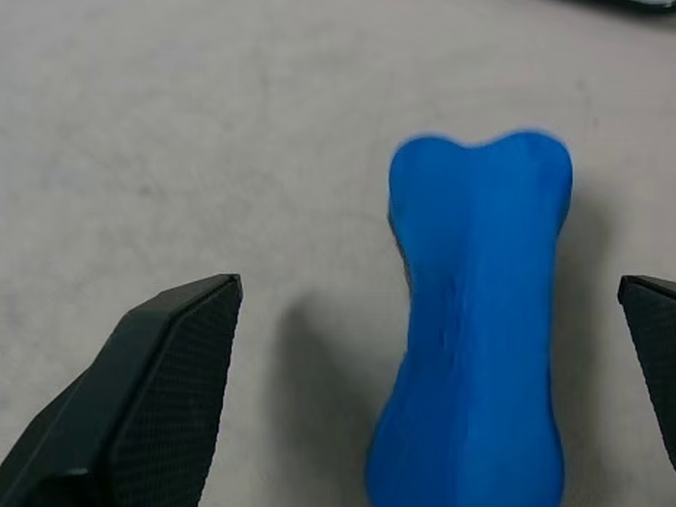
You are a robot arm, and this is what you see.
How far off is the eraser near x=478, y=338 from whoever took this picture? Roughly 9.4 cm.
